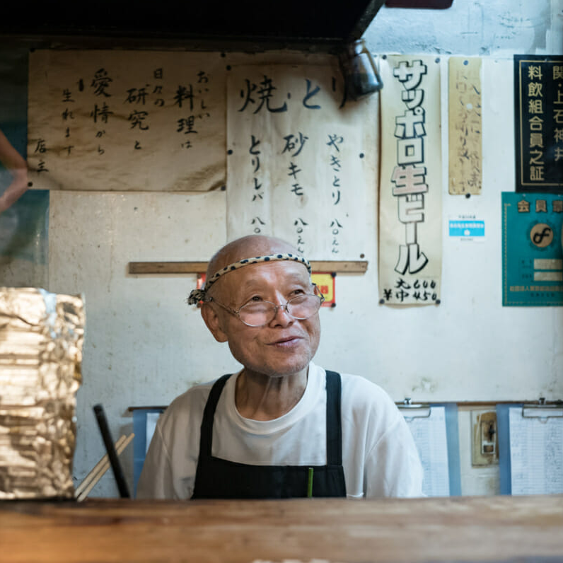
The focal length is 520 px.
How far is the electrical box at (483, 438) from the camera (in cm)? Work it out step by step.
Opposite edges: (483, 411), (485, 466)
Physical size ≈ 25.8 cm
Size in the image = √((485 − 483)² + (466 − 411)²) = 55 px
Distance = focal length × physical size ÷ size in the image = 520 × 25.8 ÷ 55 = 243.9 cm
